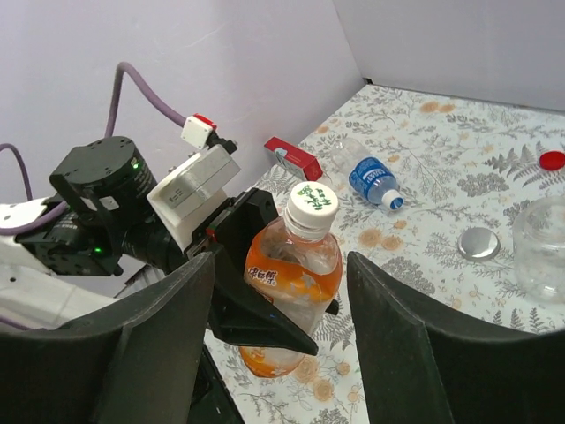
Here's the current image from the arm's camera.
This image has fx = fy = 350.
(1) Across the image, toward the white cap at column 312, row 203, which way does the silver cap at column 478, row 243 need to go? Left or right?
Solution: Left
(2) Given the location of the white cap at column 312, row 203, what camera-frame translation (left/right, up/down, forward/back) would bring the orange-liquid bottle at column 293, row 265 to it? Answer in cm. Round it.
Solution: 1 centimeter right, 4 centimeters up, 3 centimeters back
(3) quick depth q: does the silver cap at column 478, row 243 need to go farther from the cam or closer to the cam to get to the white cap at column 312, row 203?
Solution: Closer
